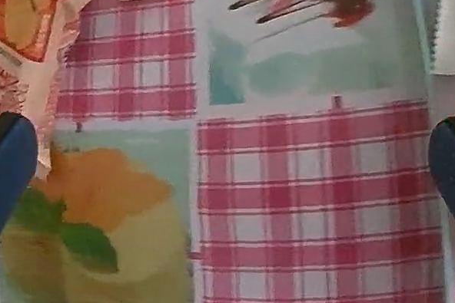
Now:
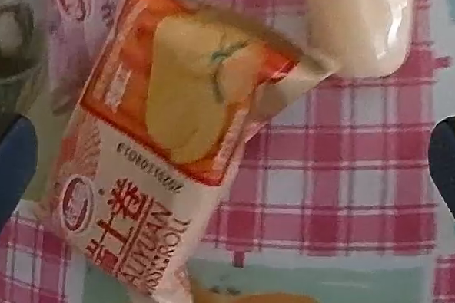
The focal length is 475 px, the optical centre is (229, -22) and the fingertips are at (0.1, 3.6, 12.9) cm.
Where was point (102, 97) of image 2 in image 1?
out of view
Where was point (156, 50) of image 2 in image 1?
out of view
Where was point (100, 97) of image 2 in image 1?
out of view
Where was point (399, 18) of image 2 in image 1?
out of view
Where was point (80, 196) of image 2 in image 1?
out of view
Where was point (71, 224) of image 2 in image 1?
out of view
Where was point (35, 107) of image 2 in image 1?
out of view
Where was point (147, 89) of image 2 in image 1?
[4, 10]
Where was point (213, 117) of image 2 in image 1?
[32, 20]
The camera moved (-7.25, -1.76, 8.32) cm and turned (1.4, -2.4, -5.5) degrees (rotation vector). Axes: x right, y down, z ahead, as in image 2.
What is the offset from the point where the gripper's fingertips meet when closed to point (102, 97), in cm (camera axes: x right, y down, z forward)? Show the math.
Same point in image 1: out of view, so can't triangulate
Depth ~ 11.7 cm
Right of the camera ~ -3.3 cm
Down from the camera ~ 3.1 cm
From the fingertips = (right, down, depth) - fingertips = (-3.3, 3.1, 11.7) - (0.1, 3.6, 12.9) = (-3.4, -0.5, -1.2) cm
Is that point where the fingertips would close? maybe
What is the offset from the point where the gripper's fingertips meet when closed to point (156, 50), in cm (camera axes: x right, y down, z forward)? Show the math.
Same point in image 1: out of view, so can't triangulate
Depth ~ 11.4 cm
Right of the camera = (x - centre x) * depth / focal length = (156 - 229) * 11.4 / 475 = -1.8 cm
Down from the camera = (y - centre y) * depth / focal length = (50 - (-22)) * 11.4 / 475 = 1.7 cm
From the fingertips = (right, down, depth) - fingertips = (-1.8, 1.7, 11.4) - (0.1, 3.6, 12.9) = (-1.9, -1.9, -1.5) cm
Is that point where the fingertips would close? no
